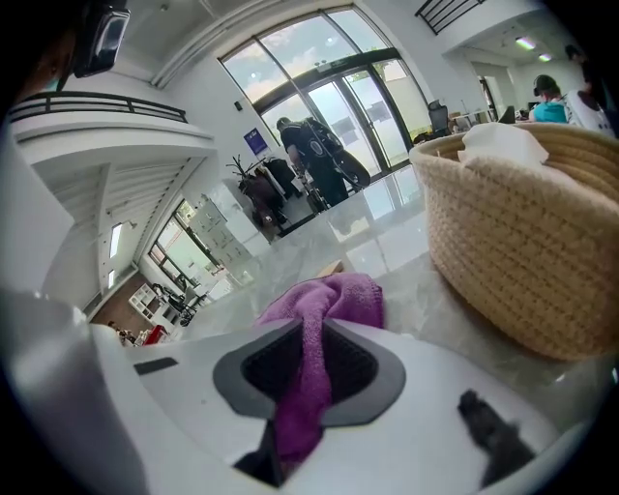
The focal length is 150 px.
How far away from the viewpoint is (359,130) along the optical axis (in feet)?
8.321

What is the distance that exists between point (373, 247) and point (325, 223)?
0.199 m

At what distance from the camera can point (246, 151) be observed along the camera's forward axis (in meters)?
2.411

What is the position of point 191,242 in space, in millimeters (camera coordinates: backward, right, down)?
(-3526, -3539, -148)

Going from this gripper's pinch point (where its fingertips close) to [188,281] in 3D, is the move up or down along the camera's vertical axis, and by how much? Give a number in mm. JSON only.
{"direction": "down", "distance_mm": 1171}

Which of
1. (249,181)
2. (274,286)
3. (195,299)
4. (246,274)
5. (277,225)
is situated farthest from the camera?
(195,299)

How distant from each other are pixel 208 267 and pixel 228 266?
58.47 inches

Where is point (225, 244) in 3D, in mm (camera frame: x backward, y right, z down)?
(-2833, -1844, -67)

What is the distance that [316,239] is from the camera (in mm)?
330

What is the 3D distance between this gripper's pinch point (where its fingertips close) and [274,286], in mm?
176

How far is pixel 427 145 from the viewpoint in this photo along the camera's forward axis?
0.351 feet

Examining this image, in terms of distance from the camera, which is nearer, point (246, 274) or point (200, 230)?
point (246, 274)

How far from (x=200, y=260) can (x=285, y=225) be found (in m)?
3.227

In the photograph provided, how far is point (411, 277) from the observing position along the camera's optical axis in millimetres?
131

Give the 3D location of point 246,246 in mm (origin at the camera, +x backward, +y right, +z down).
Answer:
(-2831, -1361, -24)

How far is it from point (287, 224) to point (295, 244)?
2352mm

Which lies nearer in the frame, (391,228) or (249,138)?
(391,228)

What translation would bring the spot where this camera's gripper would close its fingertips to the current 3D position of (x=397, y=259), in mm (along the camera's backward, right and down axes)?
(-54, 108, -38)

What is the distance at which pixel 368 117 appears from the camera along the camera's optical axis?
2375 mm

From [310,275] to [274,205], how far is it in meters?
2.339

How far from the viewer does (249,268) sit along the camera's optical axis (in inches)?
17.67

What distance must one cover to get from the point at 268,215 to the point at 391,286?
235.4cm

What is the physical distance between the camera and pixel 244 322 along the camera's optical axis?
0.225 meters

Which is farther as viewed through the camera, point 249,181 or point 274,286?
point 249,181

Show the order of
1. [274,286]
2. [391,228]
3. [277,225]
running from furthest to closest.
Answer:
[277,225], [274,286], [391,228]

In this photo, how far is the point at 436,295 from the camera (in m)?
0.102

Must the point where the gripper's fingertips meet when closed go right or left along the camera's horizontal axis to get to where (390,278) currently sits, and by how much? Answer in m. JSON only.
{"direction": "right", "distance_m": 0.091}
